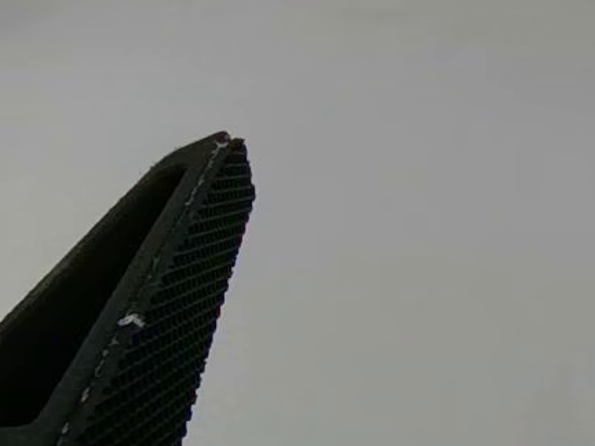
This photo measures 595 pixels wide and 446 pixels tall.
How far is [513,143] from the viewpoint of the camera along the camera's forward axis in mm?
357

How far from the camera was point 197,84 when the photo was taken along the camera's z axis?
419 mm

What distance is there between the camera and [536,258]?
30.5cm

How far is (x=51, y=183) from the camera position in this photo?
1.228 ft

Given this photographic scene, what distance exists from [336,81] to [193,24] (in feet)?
0.307

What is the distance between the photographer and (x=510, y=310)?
11.33 inches

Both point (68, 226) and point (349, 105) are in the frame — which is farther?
point (349, 105)

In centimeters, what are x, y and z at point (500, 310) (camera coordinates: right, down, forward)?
(6.6, 2.9, 28.8)

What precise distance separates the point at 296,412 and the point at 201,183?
0.167 metres

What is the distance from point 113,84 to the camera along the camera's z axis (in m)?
0.427

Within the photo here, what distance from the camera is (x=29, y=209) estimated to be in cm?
36.4

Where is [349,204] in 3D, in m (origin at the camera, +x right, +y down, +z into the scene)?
(0.020, -0.007, 0.341)

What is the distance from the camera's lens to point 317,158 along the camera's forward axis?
0.366m

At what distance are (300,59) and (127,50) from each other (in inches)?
3.27

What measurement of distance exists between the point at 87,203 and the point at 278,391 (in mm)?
124

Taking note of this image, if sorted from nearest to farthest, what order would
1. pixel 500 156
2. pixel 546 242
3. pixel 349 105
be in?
pixel 546 242 < pixel 500 156 < pixel 349 105

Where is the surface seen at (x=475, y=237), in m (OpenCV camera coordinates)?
(0.064, 0.005, 0.317)

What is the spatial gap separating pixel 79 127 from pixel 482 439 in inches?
9.04

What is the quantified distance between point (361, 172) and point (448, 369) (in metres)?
0.105

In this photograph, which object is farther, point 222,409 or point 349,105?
point 349,105

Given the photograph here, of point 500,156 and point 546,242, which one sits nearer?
point 546,242

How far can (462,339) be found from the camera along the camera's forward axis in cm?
28.2

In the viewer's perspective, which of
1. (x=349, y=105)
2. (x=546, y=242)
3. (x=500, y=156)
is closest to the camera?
(x=546, y=242)
